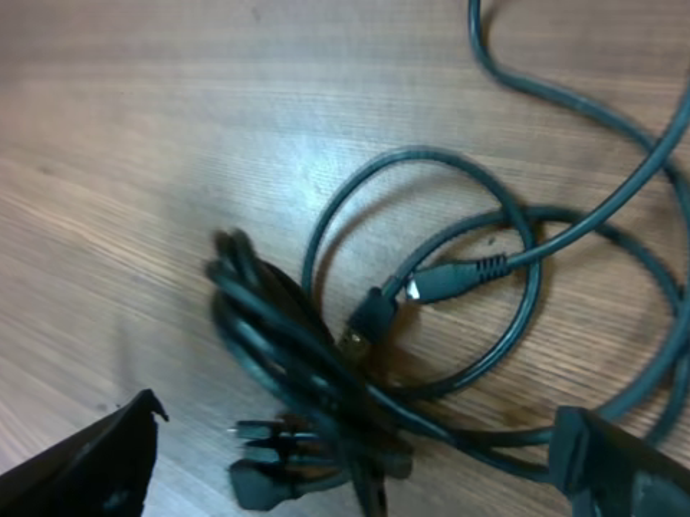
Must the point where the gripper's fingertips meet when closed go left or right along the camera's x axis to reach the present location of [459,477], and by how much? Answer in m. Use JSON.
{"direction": "right", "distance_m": 0.042}

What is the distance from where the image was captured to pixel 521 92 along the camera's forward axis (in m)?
0.200

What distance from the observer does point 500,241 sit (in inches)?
7.54

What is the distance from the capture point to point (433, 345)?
0.644 feet

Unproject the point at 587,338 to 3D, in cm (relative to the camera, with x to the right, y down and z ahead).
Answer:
(9.1, 3.0, 17.0)

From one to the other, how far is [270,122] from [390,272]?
0.114 m

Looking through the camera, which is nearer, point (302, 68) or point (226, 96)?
point (302, 68)

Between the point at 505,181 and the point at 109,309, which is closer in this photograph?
the point at 505,181

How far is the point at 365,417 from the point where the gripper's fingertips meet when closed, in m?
0.046

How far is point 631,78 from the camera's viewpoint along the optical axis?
18.0cm

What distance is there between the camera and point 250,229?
0.253m

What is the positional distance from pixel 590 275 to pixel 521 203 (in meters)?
0.039

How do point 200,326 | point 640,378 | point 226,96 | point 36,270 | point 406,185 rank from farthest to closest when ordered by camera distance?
point 36,270
point 226,96
point 200,326
point 406,185
point 640,378

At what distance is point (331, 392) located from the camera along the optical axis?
13.5 centimetres

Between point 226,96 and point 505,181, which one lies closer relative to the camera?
point 505,181

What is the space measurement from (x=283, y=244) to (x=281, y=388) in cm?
11.6

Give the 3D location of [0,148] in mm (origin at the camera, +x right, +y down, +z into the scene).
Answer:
(-283, -91, 390)

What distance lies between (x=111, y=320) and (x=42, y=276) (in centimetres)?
8.3

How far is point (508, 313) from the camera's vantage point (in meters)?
0.185

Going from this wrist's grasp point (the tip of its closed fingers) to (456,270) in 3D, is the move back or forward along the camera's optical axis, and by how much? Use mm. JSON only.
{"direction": "forward", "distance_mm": 92}

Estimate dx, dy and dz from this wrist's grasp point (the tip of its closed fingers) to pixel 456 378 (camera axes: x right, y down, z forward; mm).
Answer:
(42, 14, 91)

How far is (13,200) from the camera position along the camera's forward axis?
0.365 meters

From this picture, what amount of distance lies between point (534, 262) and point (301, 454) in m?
0.122

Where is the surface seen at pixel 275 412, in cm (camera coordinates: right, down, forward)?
(-3.3, 7.4, 22.4)

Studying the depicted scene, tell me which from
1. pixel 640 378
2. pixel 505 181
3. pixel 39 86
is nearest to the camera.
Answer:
pixel 640 378

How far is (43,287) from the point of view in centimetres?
32.6
